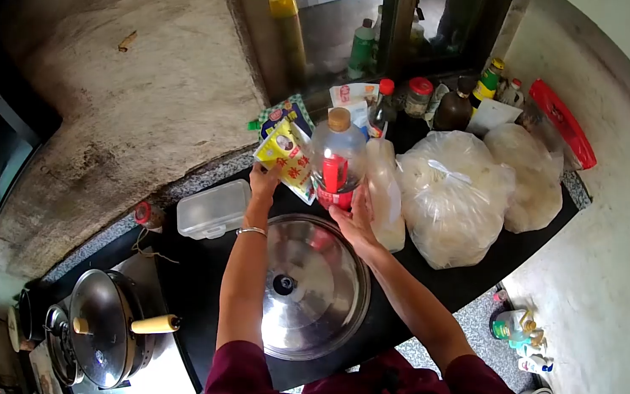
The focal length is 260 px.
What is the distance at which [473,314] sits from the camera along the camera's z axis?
1147 millimetres

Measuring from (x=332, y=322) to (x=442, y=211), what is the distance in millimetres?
316

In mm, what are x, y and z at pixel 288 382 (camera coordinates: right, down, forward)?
(-71, 420, 481)

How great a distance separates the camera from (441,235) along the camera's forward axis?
439mm

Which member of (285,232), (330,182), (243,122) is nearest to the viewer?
(330,182)

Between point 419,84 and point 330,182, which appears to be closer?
point 330,182

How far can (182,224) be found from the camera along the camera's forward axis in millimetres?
599

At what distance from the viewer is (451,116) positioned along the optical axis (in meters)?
0.617

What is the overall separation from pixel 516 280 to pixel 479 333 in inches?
14.63

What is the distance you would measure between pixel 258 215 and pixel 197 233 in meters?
0.233

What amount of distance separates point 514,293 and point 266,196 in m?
1.419

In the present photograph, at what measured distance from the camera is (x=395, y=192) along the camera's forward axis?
50.6 cm

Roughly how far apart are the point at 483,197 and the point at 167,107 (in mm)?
650

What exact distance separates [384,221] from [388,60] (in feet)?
1.376

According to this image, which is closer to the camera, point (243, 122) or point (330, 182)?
point (330, 182)

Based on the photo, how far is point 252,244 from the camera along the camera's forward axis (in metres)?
0.427

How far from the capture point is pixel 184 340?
21.18 inches

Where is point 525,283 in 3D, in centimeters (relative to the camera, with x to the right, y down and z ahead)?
(106.9, 42.6, 93.9)

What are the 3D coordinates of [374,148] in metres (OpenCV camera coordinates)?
(0.137, -0.114, 0.589)

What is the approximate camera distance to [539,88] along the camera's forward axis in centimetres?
50.9

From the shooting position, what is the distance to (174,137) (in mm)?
535

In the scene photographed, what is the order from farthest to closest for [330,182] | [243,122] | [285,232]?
[285,232] → [243,122] → [330,182]
